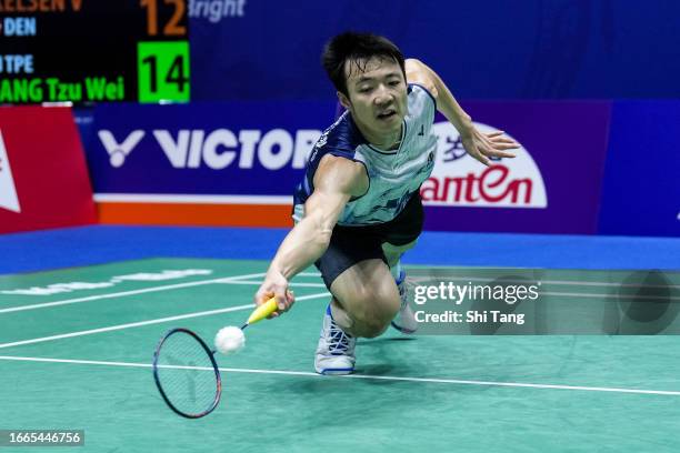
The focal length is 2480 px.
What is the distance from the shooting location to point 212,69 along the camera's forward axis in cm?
3034

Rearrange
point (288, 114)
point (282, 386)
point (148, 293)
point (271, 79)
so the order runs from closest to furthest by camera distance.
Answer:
point (282, 386)
point (148, 293)
point (288, 114)
point (271, 79)

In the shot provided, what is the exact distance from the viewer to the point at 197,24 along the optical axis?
30.4m

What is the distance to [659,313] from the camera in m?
13.4

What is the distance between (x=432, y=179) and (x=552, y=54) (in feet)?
18.2

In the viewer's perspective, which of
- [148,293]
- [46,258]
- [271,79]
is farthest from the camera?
[271,79]

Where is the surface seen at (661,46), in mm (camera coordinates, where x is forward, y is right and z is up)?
(25859, 3348, 1879)

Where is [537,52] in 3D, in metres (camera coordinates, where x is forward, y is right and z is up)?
(26.91, 2.14, 1.88)

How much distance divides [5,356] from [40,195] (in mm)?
11692

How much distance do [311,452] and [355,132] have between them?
7.00ft

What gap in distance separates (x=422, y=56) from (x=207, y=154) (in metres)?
5.30

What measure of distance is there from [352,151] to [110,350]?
2.43 metres

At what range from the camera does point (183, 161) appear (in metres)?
23.5

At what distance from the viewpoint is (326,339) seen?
10.5 metres

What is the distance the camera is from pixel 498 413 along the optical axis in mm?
8812

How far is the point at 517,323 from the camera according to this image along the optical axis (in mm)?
12719

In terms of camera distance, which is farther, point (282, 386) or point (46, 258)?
point (46, 258)

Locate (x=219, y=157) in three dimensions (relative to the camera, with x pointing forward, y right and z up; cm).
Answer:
(2323, -113, 65)

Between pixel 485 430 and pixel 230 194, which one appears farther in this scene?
pixel 230 194

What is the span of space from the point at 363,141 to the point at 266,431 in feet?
5.56

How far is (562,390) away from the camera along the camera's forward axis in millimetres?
9570

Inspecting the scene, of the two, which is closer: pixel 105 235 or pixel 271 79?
pixel 105 235

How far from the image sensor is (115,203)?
79.5 feet
